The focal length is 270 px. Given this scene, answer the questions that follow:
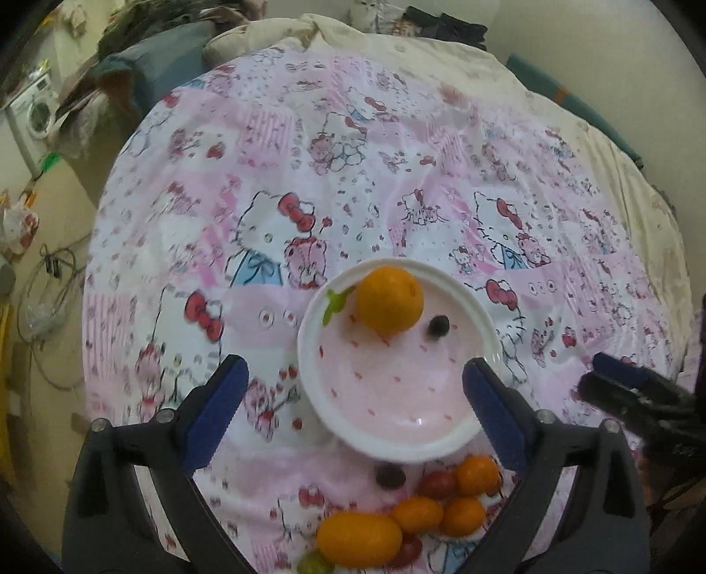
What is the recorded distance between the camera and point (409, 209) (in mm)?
338

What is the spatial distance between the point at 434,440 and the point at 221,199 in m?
0.338

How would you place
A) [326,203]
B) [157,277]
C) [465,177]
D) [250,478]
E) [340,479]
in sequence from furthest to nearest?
[465,177], [326,203], [157,277], [340,479], [250,478]

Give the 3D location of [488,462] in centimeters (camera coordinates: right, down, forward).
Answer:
(12.1, 16.1, 18.4)

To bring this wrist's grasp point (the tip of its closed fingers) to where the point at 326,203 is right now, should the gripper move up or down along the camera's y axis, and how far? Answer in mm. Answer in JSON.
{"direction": "up", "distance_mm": 130}

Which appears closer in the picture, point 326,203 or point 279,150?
point 326,203

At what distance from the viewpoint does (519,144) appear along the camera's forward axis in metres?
0.502

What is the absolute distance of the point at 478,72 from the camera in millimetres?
779

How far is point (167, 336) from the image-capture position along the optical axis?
0.190m

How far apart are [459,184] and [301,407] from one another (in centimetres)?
38.0

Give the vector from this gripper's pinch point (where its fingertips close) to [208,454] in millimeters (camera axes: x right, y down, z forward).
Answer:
(-47, 20, -65)

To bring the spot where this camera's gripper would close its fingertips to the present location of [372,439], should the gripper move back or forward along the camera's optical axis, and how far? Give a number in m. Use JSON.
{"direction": "forward", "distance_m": 0.061}

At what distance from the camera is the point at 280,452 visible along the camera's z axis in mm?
187

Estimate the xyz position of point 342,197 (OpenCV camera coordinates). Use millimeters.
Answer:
(-15, -105, 318)

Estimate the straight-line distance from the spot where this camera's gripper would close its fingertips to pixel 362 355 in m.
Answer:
0.123

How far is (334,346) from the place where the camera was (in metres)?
0.243

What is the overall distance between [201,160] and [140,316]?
0.219 m

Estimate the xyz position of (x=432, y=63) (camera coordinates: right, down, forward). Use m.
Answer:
(0.301, -0.853, 0.768)

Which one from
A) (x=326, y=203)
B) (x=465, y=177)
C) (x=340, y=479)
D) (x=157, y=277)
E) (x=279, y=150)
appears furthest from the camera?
(x=465, y=177)

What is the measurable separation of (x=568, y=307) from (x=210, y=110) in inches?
23.93

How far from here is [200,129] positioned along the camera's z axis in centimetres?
30.5

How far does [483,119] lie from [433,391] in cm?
62.5

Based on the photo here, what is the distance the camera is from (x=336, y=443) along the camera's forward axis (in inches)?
7.86

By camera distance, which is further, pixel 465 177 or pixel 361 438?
pixel 465 177

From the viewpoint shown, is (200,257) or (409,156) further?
(409,156)

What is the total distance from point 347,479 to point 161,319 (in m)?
0.213

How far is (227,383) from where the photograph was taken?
3.49 inches
